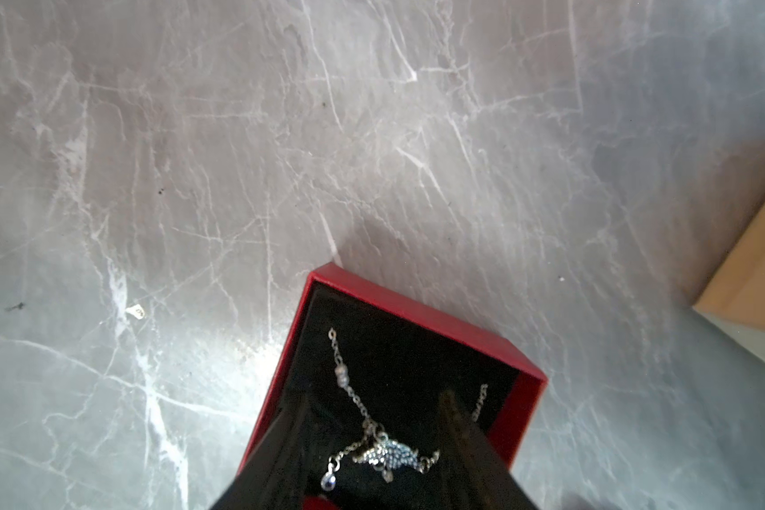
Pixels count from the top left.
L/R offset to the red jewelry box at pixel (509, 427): Right by 4.6 cm.
